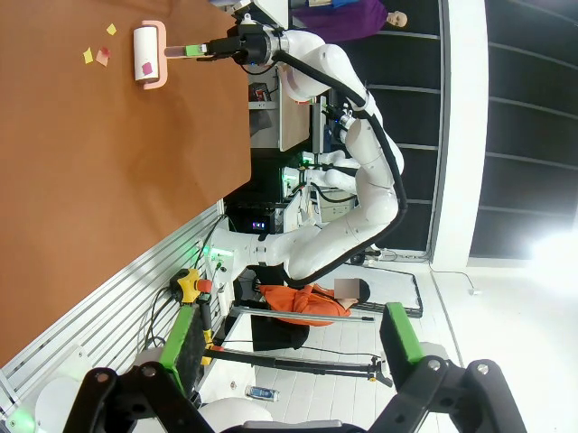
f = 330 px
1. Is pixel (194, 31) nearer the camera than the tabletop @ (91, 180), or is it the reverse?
the tabletop @ (91, 180)
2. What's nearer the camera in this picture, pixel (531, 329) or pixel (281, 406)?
It looks like pixel (281, 406) is nearer.
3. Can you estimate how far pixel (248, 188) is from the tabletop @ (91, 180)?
Straight line: 5.8 ft.
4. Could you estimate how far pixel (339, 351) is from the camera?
About 9.2 ft from the camera.
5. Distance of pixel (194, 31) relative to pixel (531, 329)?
That's roughly 13.2 ft.
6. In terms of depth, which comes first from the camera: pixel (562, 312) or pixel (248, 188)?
It's pixel (248, 188).
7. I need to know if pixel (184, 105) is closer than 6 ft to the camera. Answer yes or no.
Yes
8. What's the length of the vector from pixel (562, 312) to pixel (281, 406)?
~11.6 ft
